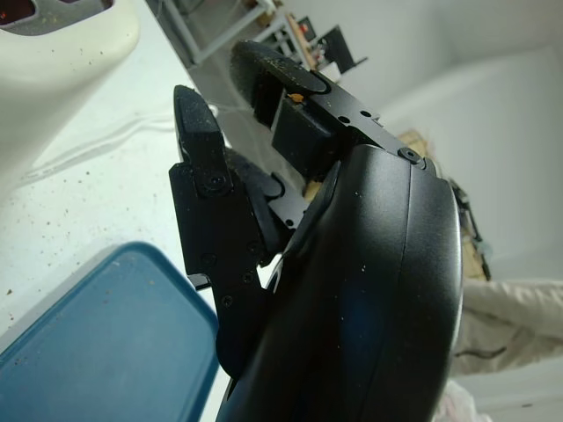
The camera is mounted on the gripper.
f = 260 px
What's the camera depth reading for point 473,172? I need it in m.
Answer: I'd say 2.68 m.
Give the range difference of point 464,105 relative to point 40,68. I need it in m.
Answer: It's 2.50 m farther away.
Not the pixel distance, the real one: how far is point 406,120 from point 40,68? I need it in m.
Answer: Around 3.26 m, point to point.
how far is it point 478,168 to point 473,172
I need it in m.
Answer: Just about 0.06 m.
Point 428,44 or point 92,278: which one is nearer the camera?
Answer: That would be point 92,278.
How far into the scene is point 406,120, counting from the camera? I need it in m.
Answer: Around 2.83 m.
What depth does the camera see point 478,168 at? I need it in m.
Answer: Around 2.65 m.
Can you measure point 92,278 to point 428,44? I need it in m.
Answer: Approximately 3.40 m.
